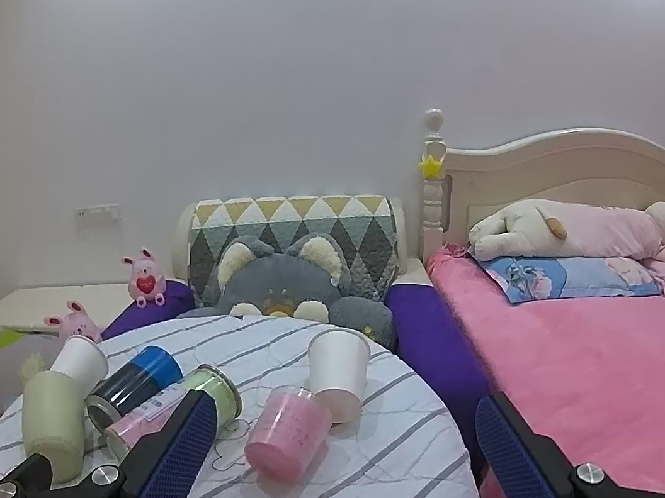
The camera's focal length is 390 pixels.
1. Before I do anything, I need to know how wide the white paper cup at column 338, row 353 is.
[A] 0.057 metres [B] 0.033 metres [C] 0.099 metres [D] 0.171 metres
[A]
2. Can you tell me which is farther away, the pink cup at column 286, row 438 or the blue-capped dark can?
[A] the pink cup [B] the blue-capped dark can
[B]
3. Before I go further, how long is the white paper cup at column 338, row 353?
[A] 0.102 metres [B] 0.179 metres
[A]
